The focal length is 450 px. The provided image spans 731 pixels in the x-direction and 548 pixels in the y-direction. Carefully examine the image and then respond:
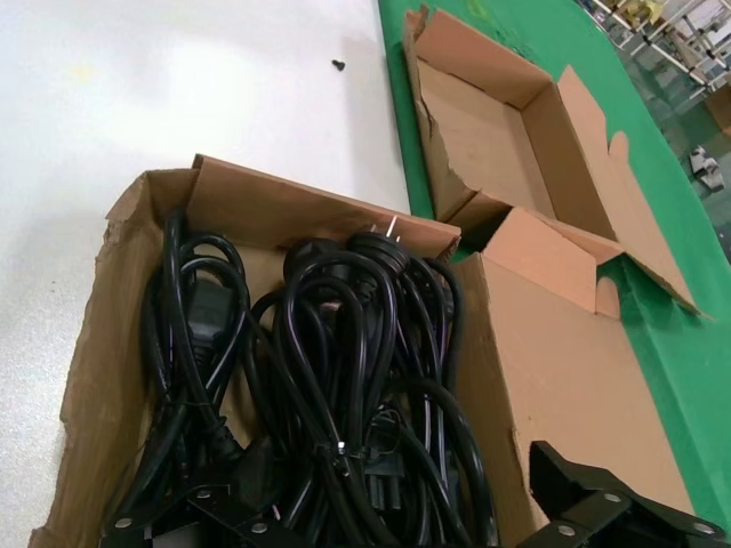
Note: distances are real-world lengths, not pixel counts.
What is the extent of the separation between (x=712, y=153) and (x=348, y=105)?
468.3cm

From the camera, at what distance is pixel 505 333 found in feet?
0.967

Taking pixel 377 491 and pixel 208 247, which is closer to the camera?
pixel 377 491

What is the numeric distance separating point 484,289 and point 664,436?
24.1 centimetres

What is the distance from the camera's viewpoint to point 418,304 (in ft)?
0.850

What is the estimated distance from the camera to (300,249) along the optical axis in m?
0.250

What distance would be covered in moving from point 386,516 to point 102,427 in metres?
0.126

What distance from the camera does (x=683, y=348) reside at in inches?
18.99

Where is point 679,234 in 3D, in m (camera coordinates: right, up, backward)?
(0.440, 0.060, -0.627)

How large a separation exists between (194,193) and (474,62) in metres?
0.391

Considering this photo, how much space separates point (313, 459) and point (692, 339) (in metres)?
0.504

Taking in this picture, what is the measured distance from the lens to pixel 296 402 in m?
0.195

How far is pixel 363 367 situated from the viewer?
0.202 meters

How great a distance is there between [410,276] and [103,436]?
17.0cm

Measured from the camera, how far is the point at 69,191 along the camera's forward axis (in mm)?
239

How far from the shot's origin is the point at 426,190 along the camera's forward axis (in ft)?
1.236

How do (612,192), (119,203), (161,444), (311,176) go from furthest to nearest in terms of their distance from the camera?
1. (612,192)
2. (311,176)
3. (119,203)
4. (161,444)

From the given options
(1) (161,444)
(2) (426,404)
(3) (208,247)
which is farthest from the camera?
(3) (208,247)

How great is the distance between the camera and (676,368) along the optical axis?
0.457 metres

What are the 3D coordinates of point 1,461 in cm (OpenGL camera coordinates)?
(-14.4, -7.3, -17.4)

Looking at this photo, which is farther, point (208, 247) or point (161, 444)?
point (208, 247)

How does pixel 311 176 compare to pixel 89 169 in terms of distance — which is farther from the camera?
pixel 311 176

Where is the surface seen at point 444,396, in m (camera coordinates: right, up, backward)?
(0.038, -0.059, -0.220)
